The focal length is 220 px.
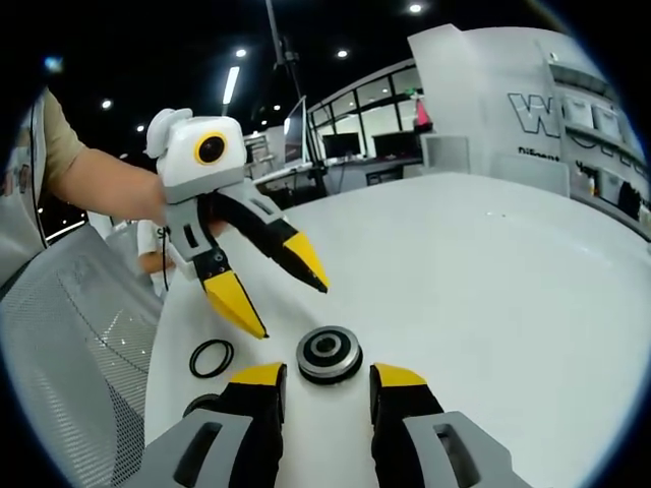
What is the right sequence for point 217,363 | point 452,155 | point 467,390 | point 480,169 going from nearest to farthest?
point 467,390
point 217,363
point 452,155
point 480,169

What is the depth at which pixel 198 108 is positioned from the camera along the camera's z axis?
8.052 ft

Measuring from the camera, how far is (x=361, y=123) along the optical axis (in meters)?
3.32

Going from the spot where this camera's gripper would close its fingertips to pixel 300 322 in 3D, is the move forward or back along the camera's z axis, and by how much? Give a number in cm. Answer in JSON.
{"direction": "forward", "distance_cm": 5.4}

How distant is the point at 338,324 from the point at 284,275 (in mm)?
114

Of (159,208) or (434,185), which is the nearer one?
(159,208)

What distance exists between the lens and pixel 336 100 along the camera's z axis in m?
3.39

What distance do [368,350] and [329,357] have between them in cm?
3.7

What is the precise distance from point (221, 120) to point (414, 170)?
2.11 m

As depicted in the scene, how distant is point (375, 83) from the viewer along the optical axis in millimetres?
2660

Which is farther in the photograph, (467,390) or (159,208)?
(159,208)

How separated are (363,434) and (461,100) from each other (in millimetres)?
2549

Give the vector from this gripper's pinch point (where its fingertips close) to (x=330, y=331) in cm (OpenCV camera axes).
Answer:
(-0.3, -1.2, 1.4)

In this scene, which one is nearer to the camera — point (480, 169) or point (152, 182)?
point (152, 182)

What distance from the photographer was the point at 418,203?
17.61 inches

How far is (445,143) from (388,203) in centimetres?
137.5

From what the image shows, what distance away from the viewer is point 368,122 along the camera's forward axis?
3218 mm

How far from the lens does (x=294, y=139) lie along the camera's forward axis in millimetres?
695

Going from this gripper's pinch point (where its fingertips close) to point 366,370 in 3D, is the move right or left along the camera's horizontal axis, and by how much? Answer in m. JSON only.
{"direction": "right", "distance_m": 0.021}

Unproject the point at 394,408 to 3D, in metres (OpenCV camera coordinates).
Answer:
(0.024, 0.054, 0.061)

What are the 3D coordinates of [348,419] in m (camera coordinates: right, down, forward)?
(0.012, 0.091, 0.097)

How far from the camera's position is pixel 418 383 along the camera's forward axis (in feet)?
0.24

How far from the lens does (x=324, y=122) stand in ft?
12.68

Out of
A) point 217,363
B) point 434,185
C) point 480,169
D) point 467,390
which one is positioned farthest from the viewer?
point 480,169

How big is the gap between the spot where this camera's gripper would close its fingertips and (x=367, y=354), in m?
0.03

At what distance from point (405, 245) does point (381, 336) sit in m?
0.16

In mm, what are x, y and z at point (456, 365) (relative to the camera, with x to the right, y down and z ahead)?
(85, 71, 111)
